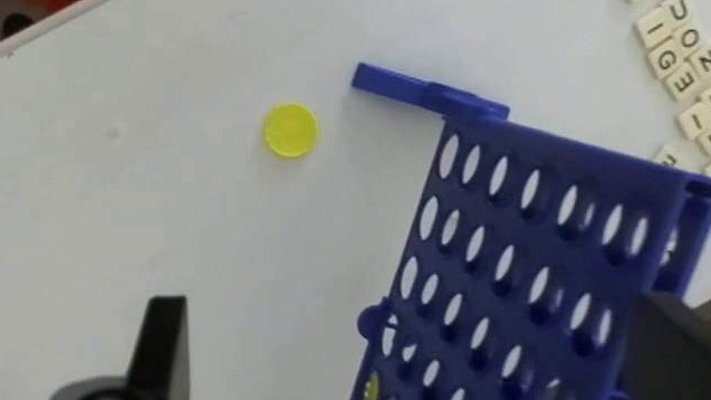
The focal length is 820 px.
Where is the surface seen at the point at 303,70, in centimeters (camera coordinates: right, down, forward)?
(-3.1, -7.5, 47.8)

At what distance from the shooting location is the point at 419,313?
1.439ft

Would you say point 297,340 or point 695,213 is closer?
point 695,213

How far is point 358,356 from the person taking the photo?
52.4 centimetres

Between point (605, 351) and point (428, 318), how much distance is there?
135mm

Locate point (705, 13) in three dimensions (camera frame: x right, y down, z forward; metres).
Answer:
(0.212, -0.114, 0.535)

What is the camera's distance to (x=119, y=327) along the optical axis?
48.1 cm

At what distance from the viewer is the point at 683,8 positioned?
20.78 inches

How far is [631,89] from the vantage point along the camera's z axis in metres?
0.53

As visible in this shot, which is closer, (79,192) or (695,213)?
(695,213)

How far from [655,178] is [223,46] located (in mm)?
253

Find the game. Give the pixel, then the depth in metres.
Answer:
(567, 253), 0.342 metres

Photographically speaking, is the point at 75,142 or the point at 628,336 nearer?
the point at 628,336

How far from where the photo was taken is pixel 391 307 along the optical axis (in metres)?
0.47

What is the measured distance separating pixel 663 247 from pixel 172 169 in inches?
10.90

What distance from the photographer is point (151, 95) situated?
0.46 m

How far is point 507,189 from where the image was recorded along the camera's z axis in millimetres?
396

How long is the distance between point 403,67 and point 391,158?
54 mm
